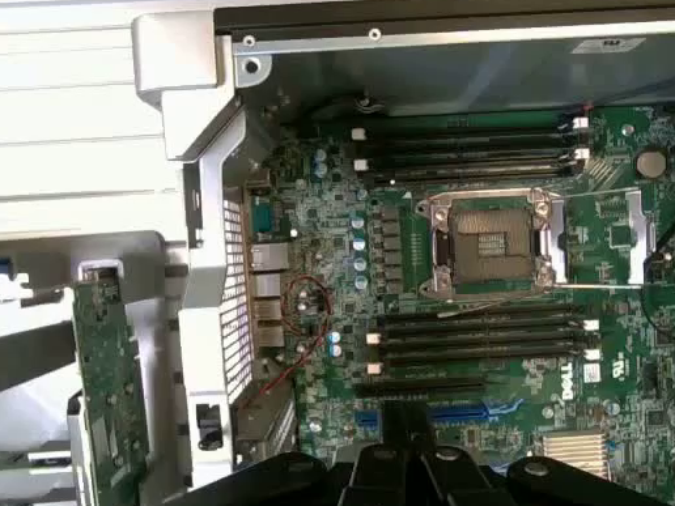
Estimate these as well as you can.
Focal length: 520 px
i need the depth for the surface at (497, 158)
About 352 mm.
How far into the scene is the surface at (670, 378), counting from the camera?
The surface at (670, 378) sits about 349 mm away.
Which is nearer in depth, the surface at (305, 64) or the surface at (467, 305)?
Going with the surface at (305, 64).
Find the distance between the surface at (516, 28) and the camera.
I'd say 204 mm.
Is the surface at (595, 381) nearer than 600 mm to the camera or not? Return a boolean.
true
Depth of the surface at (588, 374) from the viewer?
That's 352 mm.
